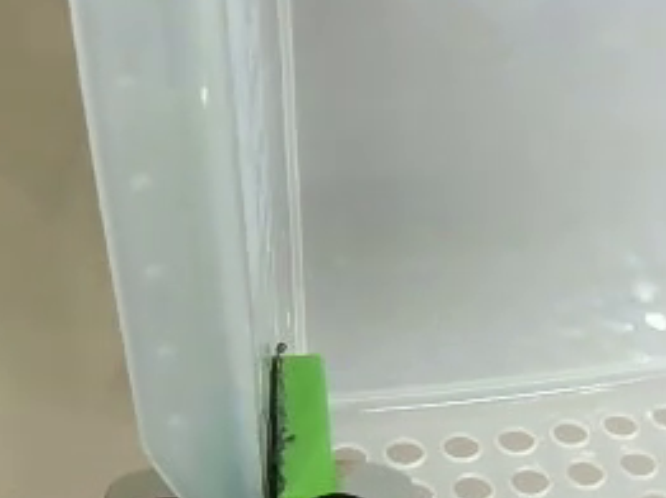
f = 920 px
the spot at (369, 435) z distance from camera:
19.5 cm
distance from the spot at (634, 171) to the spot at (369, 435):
7.8 cm
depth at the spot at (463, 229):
18.7 cm
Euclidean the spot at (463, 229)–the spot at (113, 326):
7.6 cm
